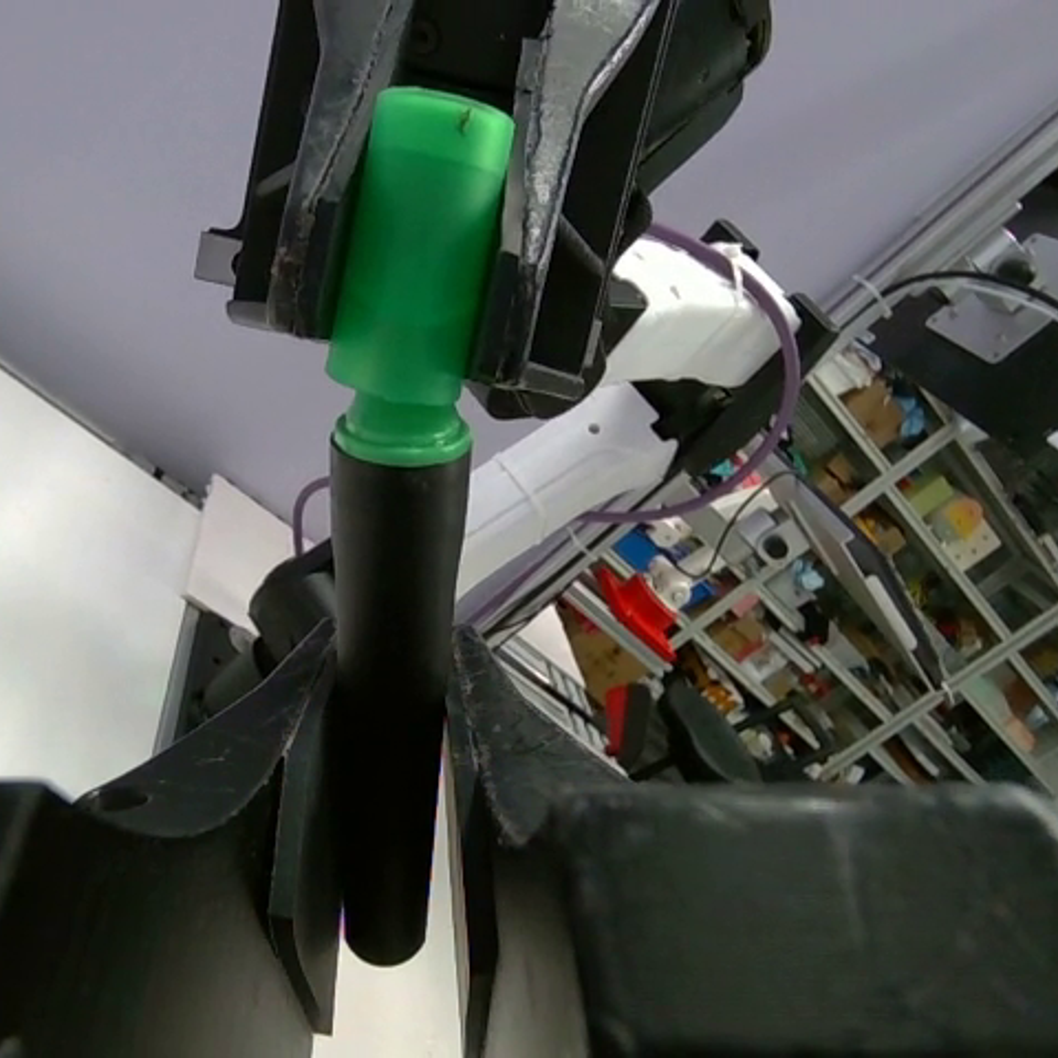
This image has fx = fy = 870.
[INFO] length estimate for the green cap at (422,243) (cm): 4
[INFO] measured depth of the green cap at (422,243) (cm): 9
